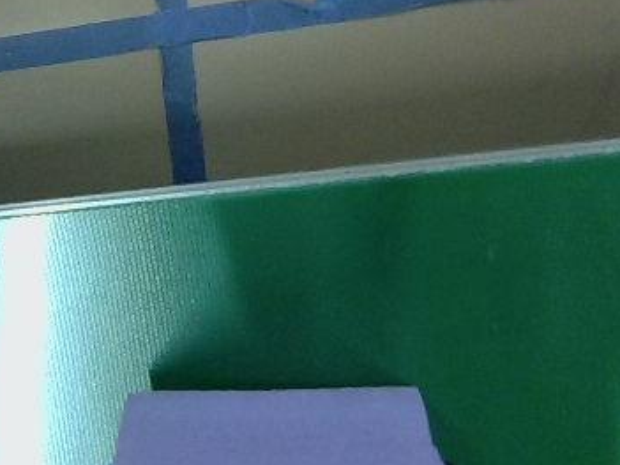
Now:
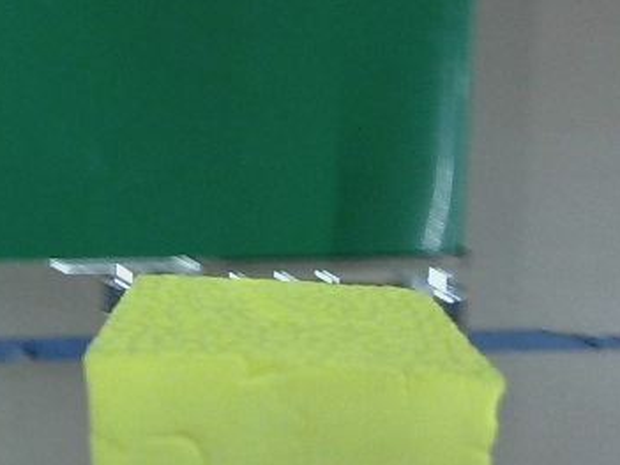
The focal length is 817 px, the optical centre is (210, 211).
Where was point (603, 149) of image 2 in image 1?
out of view
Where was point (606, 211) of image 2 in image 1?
out of view
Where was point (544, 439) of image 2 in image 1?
out of view
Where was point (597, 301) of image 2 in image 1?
out of view
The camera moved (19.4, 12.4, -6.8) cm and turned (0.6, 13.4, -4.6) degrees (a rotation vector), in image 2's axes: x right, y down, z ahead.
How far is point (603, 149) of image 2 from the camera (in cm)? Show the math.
Match in image 1: out of view, so can't triangulate
Depth ≈ 33.6 cm
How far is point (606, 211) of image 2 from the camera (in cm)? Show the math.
Match in image 1: out of view, so can't triangulate
Depth ≈ 34.0 cm
